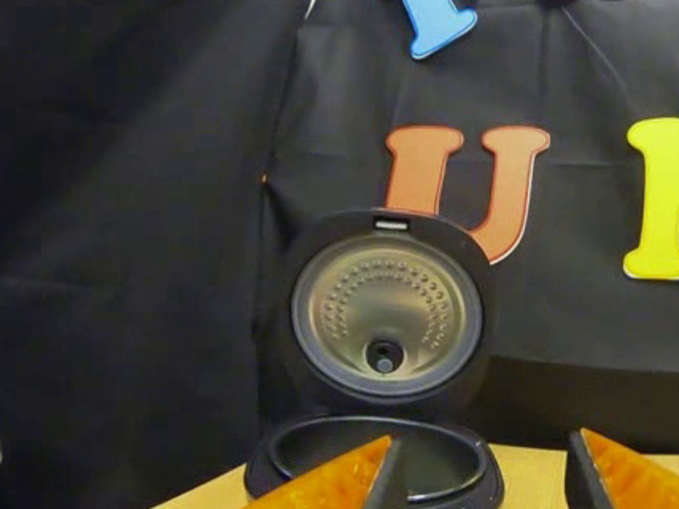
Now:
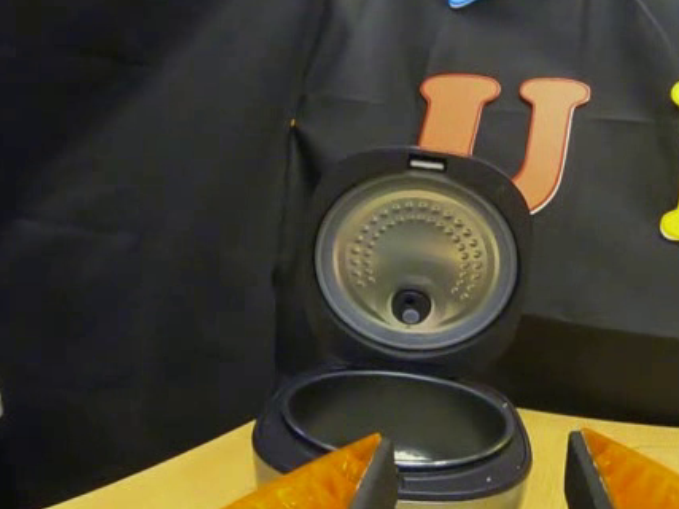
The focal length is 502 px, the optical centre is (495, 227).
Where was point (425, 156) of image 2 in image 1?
[389, 217]
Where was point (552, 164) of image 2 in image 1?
[516, 212]
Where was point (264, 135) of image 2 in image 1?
[237, 188]
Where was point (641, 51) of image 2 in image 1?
[597, 95]
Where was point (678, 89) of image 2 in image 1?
[634, 132]
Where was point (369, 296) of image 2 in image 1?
[344, 348]
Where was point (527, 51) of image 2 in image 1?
[487, 100]
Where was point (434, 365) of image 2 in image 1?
[410, 409]
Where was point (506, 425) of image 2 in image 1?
[479, 461]
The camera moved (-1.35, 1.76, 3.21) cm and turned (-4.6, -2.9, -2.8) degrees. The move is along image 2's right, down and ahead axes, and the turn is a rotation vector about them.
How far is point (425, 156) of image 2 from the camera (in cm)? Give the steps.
Same point in image 1: (389, 217)
Lens distortion: too large to triangulate
Estimated depth ≈ 43.4 cm
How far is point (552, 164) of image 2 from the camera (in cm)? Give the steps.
Same point in image 1: (516, 212)
Lens distortion: too large to triangulate
Estimated depth ≈ 82.6 cm
